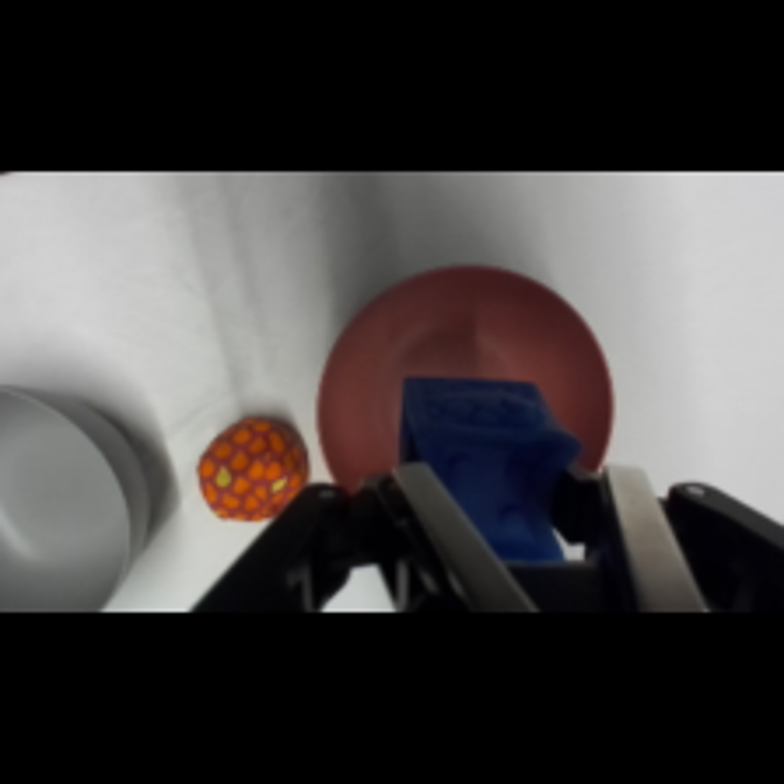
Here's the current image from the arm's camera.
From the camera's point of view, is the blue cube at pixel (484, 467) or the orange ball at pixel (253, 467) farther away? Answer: The orange ball is the farther one.
